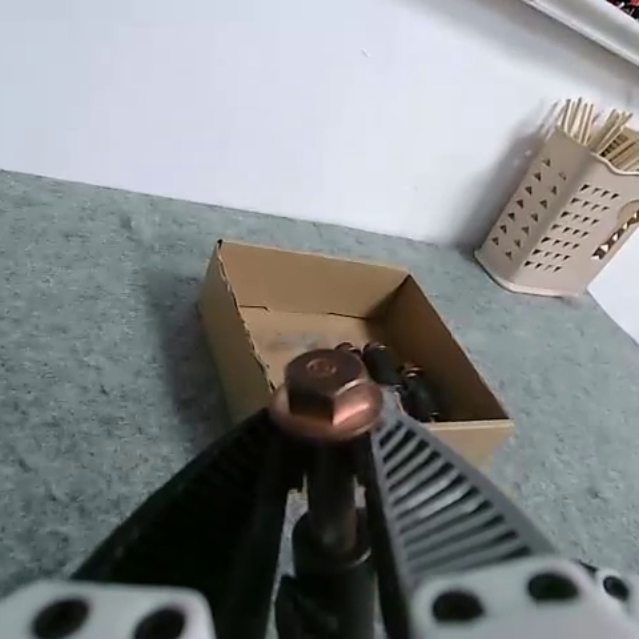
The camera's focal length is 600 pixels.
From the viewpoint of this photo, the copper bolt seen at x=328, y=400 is 11.3cm away.
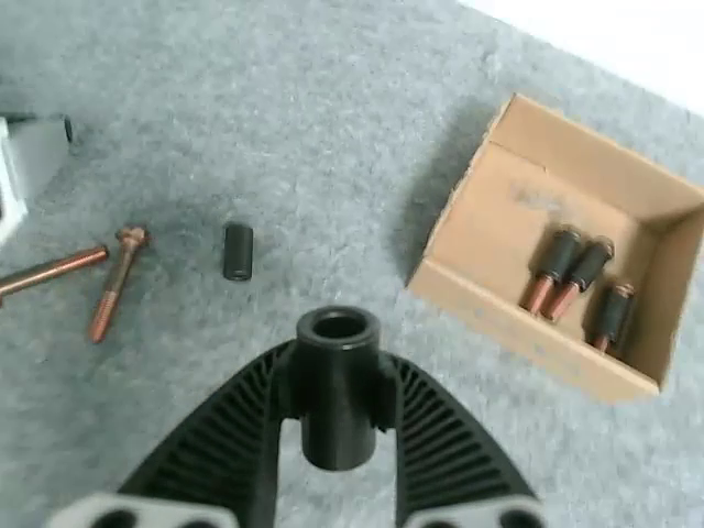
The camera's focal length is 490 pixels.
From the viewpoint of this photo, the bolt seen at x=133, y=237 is 31.5cm away.
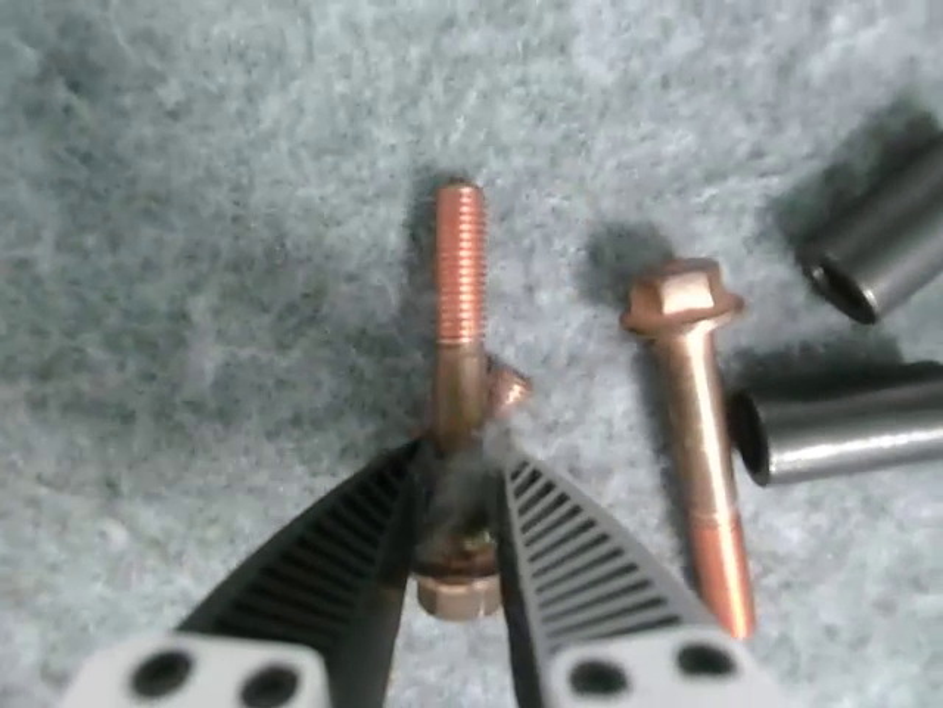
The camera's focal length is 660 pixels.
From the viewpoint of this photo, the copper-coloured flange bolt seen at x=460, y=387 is 11.5cm away.
